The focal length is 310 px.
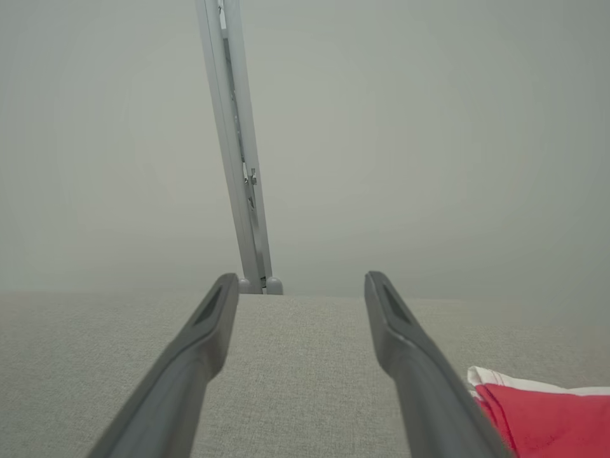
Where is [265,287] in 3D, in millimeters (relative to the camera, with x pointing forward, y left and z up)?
(782, 102, -148)

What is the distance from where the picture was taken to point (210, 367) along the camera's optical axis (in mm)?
77

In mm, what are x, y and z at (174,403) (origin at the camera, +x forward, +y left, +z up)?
(59, 26, -35)

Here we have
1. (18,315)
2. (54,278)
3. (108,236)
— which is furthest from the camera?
(54,278)

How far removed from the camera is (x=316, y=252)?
0.718 m

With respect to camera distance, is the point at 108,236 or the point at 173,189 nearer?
the point at 173,189

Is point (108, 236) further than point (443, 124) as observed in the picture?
Yes

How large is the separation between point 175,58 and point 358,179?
0.421 metres

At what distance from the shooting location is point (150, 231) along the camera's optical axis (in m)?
0.760

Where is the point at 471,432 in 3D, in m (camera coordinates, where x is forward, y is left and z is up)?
(0.055, -0.031, -0.038)

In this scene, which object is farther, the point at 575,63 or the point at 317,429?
the point at 575,63

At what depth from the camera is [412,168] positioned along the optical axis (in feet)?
2.027

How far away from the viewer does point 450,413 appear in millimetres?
59

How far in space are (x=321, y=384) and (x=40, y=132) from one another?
84.7 cm

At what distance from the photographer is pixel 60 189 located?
760 millimetres

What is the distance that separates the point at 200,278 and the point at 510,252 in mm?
707

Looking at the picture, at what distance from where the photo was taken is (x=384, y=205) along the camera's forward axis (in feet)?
2.139

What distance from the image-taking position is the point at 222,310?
0.085 m

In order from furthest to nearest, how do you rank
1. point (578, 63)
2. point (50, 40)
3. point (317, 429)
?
point (50, 40), point (578, 63), point (317, 429)

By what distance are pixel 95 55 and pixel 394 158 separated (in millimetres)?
627

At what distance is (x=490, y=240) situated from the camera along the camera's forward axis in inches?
25.05

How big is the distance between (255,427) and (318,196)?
49.1 centimetres

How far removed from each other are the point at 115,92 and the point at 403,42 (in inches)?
22.24
